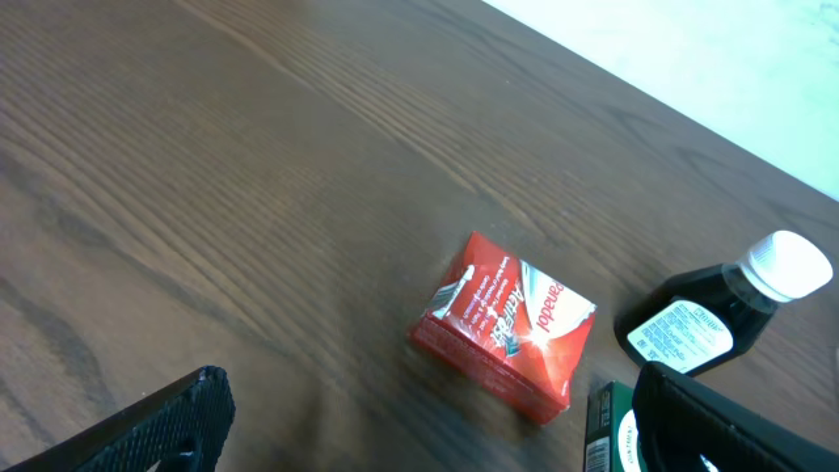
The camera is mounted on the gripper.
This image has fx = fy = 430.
> Between the bottle and the red box at column 505, row 323, which sits farther from the robot's fingertips? Answer in JSON.
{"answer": "bottle"}
> Please say whether the white cap at column 784, row 266 appears left or right of the red box at column 505, row 323 in the photo. Answer in JSON.
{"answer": "right"}
> To be centred horizontally in the shot, must the green box at column 612, row 451 move to the right or to the left? Answer in JSON.
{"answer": "left"}
> On screen, relative to the green box at column 612, row 451, is the white cap at column 784, row 266 up or down? Answer in JSON.
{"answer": "up"}
